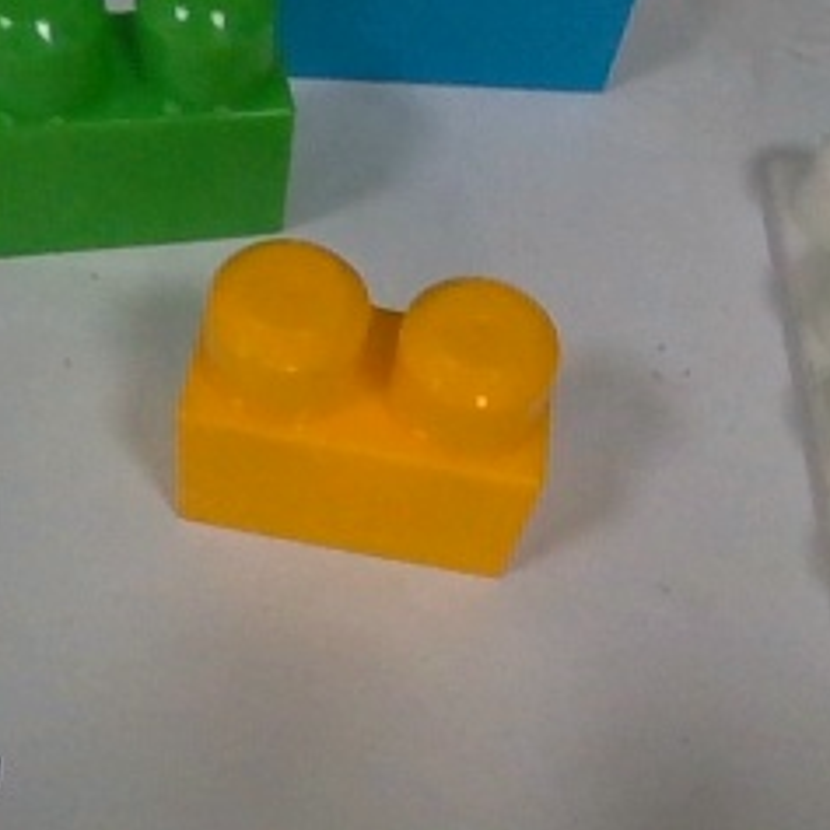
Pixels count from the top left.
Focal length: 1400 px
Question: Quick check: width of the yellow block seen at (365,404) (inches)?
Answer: 2.4 in

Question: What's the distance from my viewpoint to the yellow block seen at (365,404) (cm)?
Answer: 23.6 cm

